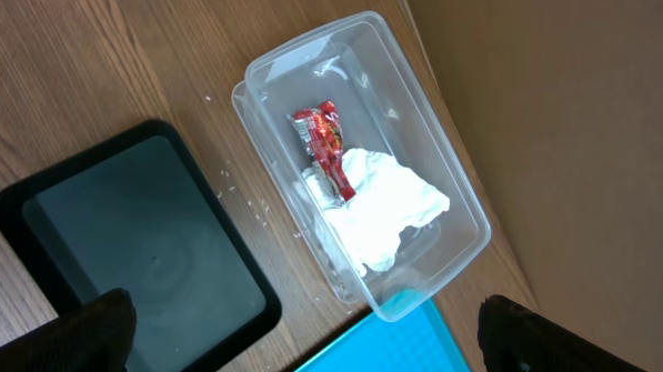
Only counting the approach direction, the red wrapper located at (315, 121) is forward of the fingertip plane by thirty-eight centimetres.
